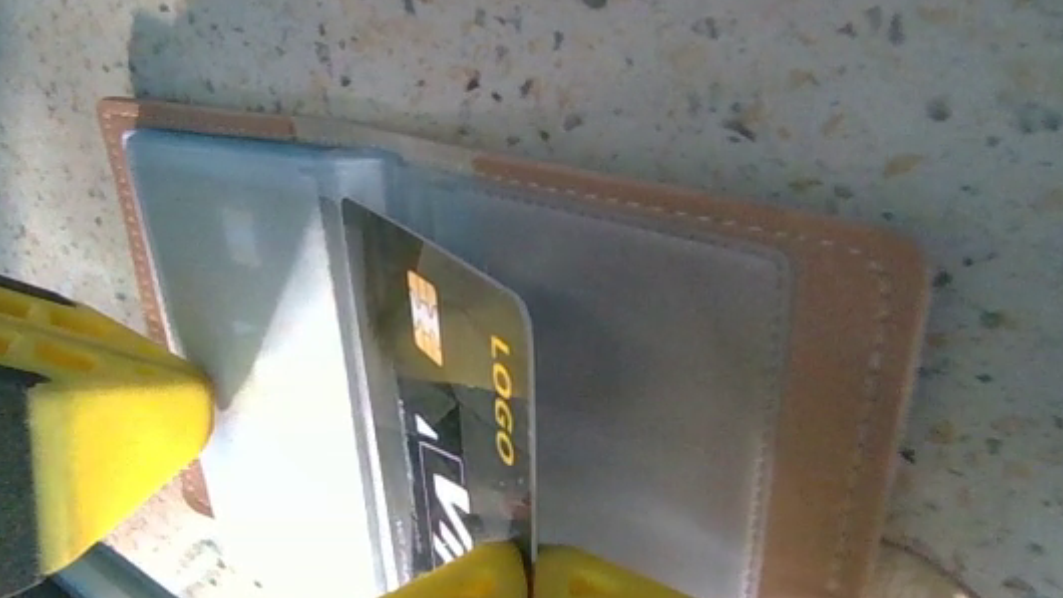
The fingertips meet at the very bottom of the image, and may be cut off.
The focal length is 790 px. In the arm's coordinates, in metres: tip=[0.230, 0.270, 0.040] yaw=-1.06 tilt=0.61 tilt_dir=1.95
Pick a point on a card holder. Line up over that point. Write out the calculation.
Card holder: at (859, 350)
Spot straight below the gripper: (648, 467)
Error right in the picture ≈ 0.026 m
Error up in the picture ≈ 0.027 m
Picture right, in the arm's axes = (cos(yaw), sin(yaw)) = (cos(-1.06), sin(-1.06)) = (0.489, -0.872)
Picture up, in the arm's axes = (-sin(yaw), cos(yaw)) = (0.872, 0.489)
Move = error right × picture right + error up × picture up = 0.026 × (0.489, -0.872) + 0.027 × (0.872, 0.489) = (0.036, -0.009) m
Goal = tip + move = (0.230, 0.270) + (0.036, -0.009) = (0.266, 0.261) m
Length of the move = √(0.036² + (-0.009)²) = 0.037 m
Lined up before the move (within 0.02 m)? 0.037 ≥ 0.02, so no
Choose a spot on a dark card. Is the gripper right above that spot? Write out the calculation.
Dark card: at (460, 370)
Spot straight below the gripper: (648, 467)
Error right in the picture ≈ -0.023 m
Error up in the picture ≈ 0.016 m
Picture right, in the arm's axes = (cos(yaw), sin(yaw)) = (cos(-1.06), sin(-1.06)) = (0.489, -0.872)
Picture up, in the arm's axes = (-sin(yaw), cos(yaw)) = (0.872, 0.489)
Move = error right × picture right + error up × picture up = -0.023 × (0.489, -0.872) + 0.016 × (0.872, 0.489) = (0.003, 0.028) m
Goal = tip + move = (0.230, 0.270) + (0.003, 0.028) = (0.233, 0.298) m
Length of the move = √(0.003² + 0.028²) = 0.028 m
Lined up (within 0.02 m)? 0.028 ≥ 0.02, so no
